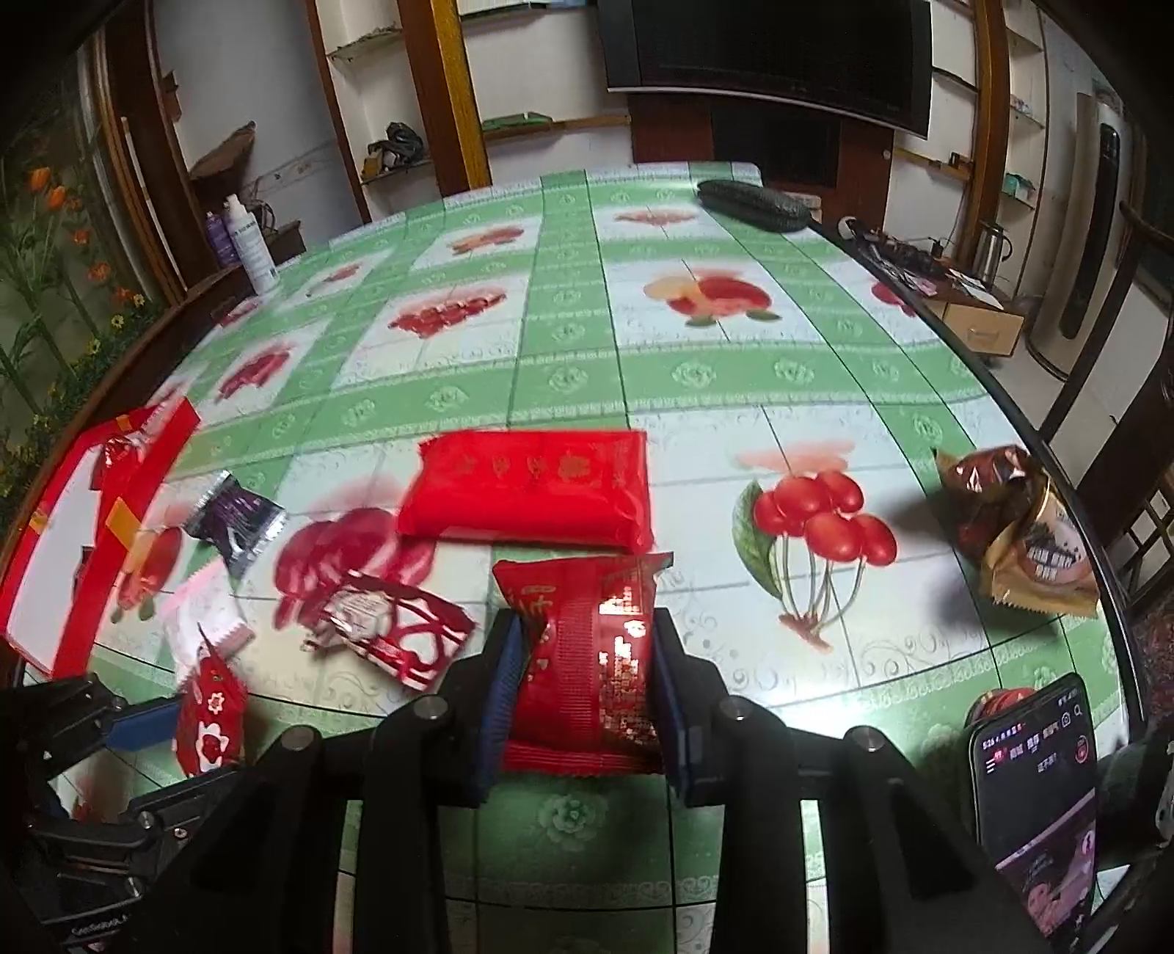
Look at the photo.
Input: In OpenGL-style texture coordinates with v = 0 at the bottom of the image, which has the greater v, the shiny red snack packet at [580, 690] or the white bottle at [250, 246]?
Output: the white bottle
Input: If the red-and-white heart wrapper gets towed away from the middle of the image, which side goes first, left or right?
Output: left
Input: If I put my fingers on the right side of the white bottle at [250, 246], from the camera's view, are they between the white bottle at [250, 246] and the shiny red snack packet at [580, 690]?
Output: yes
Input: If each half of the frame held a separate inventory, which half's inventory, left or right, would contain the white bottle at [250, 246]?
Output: left
